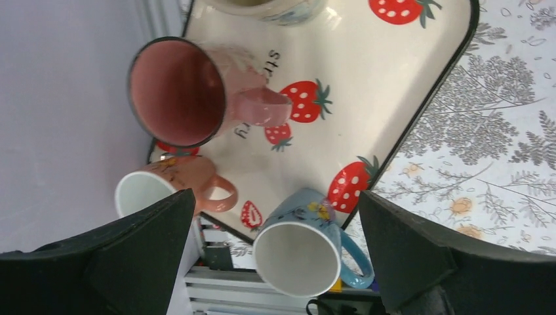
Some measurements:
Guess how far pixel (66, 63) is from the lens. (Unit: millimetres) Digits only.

278

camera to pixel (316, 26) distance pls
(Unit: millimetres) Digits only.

286

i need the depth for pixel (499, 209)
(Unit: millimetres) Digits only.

298

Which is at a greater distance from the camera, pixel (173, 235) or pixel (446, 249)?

pixel (173, 235)

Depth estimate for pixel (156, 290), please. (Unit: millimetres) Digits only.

102

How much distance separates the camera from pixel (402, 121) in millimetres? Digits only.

292

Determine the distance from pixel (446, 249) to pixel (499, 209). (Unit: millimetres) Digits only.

298

